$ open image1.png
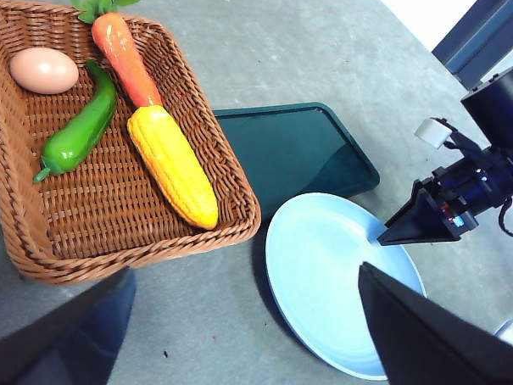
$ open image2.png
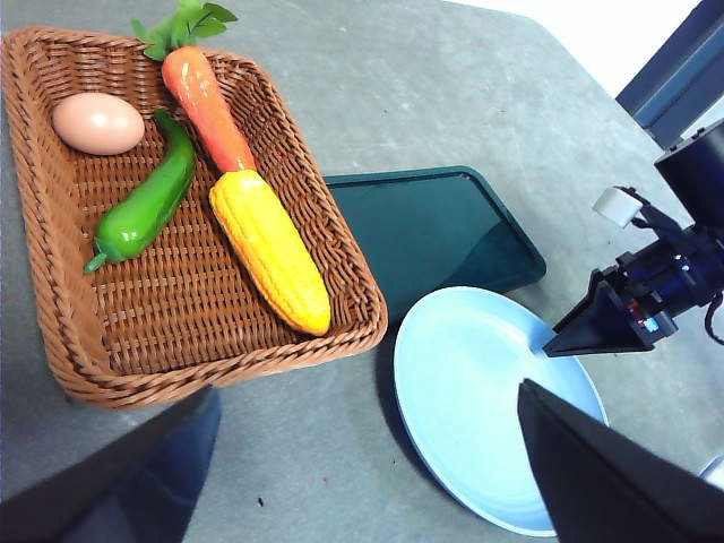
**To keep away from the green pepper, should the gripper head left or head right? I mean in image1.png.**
Right.

